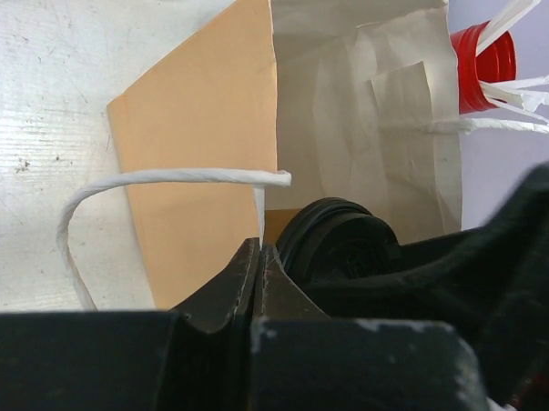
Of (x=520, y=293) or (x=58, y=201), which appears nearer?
(x=520, y=293)

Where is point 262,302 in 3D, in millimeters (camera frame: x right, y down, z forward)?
(-3, 22, 83)

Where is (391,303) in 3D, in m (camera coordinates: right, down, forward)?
(0.036, 0.031, 0.112)

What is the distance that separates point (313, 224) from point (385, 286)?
2.61 inches

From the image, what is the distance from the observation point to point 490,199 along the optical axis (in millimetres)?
623

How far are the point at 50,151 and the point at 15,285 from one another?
11.9 centimetres

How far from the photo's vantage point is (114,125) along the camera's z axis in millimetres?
328

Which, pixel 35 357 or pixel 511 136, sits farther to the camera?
pixel 511 136

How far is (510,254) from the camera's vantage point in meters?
0.079

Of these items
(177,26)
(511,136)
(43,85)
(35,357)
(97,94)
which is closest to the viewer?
(35,357)

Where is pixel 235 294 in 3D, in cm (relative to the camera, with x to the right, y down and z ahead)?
(-1.0, 2.2, 8.8)

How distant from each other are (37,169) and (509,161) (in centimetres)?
66.6

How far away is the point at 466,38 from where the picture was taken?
42.8cm

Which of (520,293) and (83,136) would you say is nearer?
(520,293)

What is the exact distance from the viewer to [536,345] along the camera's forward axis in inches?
2.73

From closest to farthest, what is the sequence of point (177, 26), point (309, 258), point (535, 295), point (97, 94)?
point (535, 295)
point (309, 258)
point (97, 94)
point (177, 26)

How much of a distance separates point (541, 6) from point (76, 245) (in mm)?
727

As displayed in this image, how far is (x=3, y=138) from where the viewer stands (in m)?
0.292

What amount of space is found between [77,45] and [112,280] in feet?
0.723

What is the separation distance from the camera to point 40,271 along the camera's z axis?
12.19 inches

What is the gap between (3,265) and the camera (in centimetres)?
29.5

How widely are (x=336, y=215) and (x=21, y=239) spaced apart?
27.7cm

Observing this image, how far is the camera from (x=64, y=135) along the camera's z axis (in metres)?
0.316
